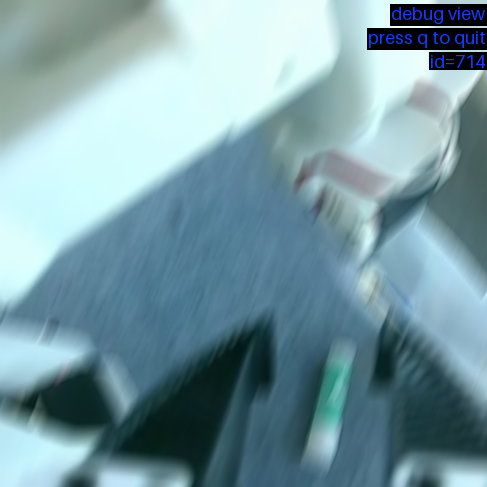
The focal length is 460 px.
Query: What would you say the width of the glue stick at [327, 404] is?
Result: about 1.9 centimetres
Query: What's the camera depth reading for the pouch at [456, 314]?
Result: about 18.5 centimetres
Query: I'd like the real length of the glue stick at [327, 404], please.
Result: about 8.2 centimetres
